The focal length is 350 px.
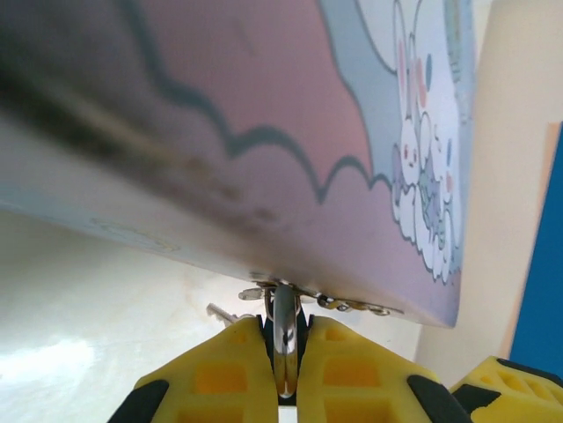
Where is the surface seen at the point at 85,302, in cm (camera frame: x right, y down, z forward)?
(-6.2, 2.9, 10.8)

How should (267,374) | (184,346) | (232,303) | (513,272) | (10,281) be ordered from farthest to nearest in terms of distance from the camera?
(513,272)
(232,303)
(184,346)
(10,281)
(267,374)

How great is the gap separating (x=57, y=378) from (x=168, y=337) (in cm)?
4.0

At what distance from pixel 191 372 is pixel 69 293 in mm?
61

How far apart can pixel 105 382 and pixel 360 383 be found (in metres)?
0.10

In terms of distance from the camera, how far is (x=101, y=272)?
0.11 meters

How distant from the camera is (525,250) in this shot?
1.764ft

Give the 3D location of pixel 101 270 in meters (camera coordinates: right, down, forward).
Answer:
(-0.058, 0.019, 0.111)

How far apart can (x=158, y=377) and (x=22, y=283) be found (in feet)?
0.19

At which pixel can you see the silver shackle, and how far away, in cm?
[283,339], 7.2 cm

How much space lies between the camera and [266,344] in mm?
78

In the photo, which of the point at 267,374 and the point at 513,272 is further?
the point at 513,272

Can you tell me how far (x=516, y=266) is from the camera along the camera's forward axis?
54.2cm

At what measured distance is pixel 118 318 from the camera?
0.389 ft

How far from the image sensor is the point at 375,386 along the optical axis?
6.3 cm

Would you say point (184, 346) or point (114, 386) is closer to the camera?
point (114, 386)

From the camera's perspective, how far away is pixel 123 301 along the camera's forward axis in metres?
0.12

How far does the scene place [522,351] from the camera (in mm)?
529
